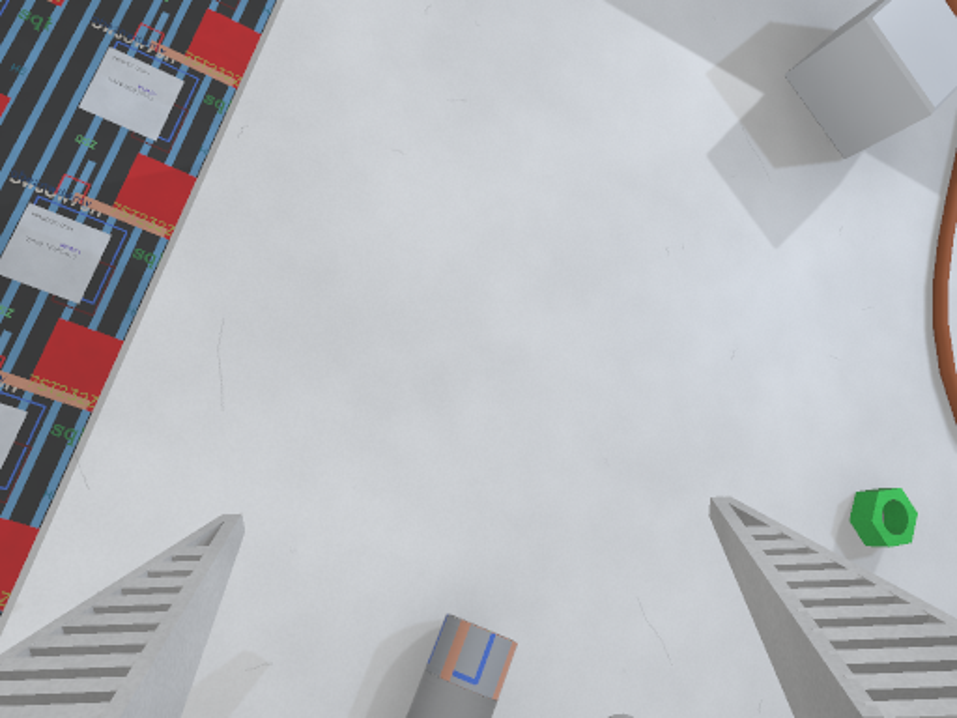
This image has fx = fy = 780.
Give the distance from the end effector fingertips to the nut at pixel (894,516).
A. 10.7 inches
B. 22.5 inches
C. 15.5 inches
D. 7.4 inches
D
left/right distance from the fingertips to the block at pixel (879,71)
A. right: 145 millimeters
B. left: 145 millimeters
A
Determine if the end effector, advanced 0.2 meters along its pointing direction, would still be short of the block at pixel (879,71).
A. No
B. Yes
A
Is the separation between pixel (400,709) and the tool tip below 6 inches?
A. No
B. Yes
B
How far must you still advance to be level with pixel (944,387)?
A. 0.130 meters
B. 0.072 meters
A
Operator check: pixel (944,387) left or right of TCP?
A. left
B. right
B
